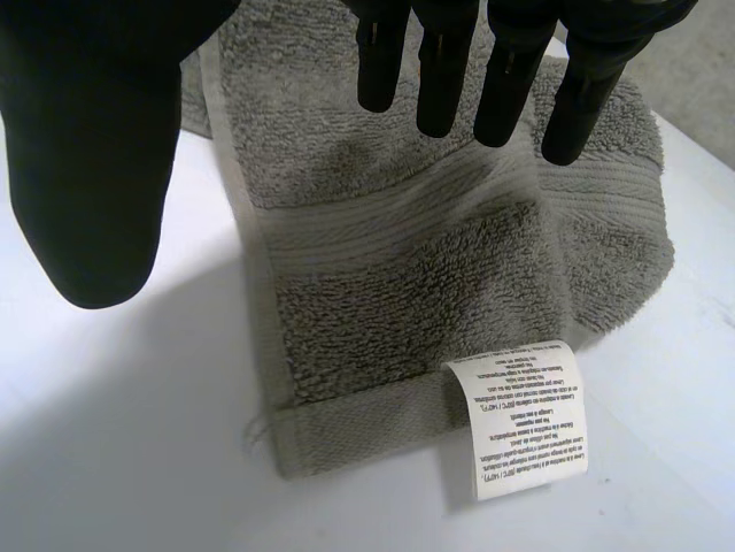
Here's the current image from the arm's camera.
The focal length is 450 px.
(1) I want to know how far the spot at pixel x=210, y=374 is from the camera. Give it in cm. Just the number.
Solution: 24.2
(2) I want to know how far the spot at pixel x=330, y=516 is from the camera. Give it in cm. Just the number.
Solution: 22.9
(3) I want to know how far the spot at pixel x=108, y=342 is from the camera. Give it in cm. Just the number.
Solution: 23.3
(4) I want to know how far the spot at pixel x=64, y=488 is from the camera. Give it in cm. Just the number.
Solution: 20.3
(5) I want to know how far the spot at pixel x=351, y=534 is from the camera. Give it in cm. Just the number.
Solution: 22.8
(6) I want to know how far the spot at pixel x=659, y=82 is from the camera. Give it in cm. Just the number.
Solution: 57.0
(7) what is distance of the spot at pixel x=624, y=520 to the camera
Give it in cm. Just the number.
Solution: 27.8
